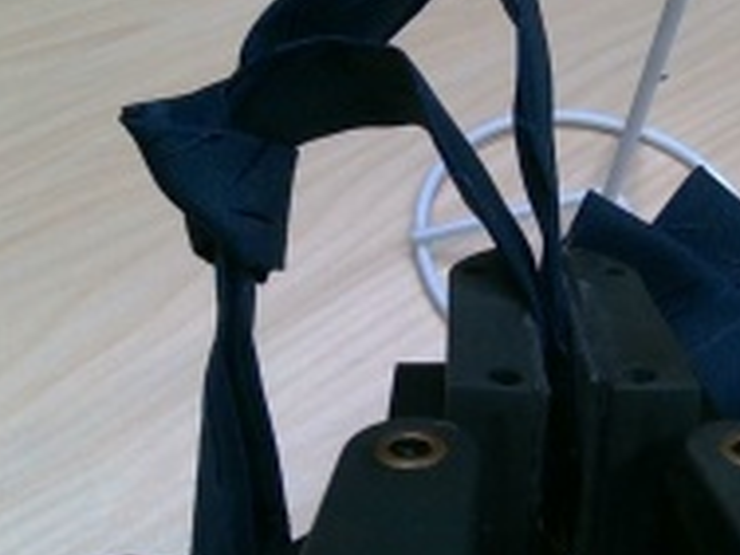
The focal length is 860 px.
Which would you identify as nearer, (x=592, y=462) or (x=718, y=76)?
(x=592, y=462)

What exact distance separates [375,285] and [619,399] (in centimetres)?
23.1

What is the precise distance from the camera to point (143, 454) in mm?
268

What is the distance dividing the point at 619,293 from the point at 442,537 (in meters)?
0.045

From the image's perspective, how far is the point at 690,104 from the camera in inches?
14.70

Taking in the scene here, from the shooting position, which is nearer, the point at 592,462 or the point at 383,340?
the point at 592,462

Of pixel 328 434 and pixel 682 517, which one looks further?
pixel 328 434

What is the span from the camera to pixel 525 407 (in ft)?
0.271

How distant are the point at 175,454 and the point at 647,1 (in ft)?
1.023

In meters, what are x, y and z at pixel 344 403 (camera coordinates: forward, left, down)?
(0.280, 0.008, 0.041)

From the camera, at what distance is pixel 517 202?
1.105ft

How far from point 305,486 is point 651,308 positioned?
0.187 meters

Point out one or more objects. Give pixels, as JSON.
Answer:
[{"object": "dark navy cloth", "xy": [324, 108]}]

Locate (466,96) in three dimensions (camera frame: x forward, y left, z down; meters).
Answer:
(0.371, -0.042, -0.078)

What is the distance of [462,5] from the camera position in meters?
0.409

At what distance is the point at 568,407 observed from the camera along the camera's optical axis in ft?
0.295

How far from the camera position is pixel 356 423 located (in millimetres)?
275

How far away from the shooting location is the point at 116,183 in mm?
335
